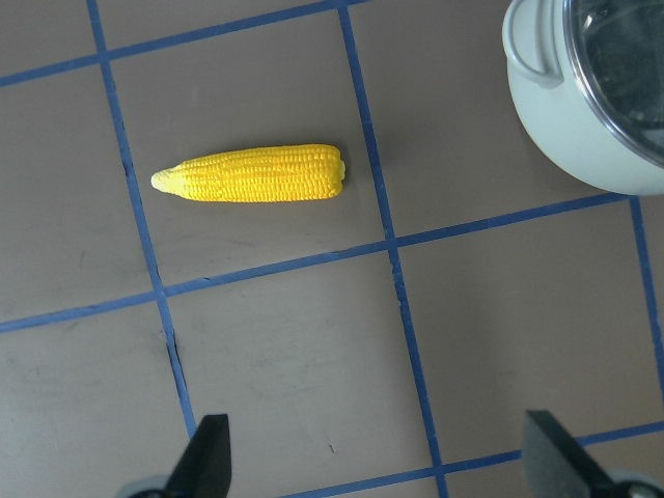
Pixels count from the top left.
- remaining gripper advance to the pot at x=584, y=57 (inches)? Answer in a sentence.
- The along-axis distance from the fingertips to the pot at x=584, y=57 works out to 7.3 in.
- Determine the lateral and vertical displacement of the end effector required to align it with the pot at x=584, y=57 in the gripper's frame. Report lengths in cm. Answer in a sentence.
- To center the pot at x=584, y=57 on the tool axis, the gripper moves 15.9 cm to the right and 17.1 cm up.
